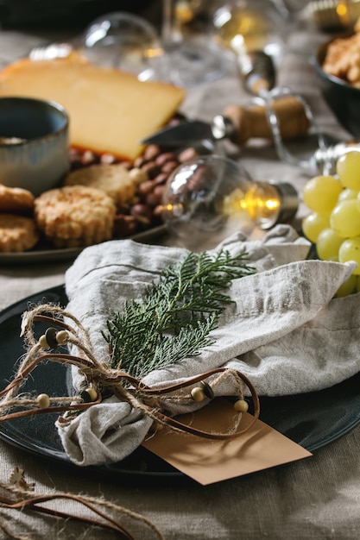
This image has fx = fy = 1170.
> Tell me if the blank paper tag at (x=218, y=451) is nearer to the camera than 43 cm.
nope
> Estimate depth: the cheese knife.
91 cm
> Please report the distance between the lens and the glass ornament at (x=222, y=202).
75 cm
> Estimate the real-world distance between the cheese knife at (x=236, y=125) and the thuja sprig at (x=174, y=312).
32 cm
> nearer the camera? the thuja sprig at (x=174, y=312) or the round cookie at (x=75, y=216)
the thuja sprig
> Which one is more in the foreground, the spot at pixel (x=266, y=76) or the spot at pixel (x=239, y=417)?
the spot at pixel (x=239, y=417)
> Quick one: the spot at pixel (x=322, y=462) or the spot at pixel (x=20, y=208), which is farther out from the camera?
the spot at pixel (x=20, y=208)
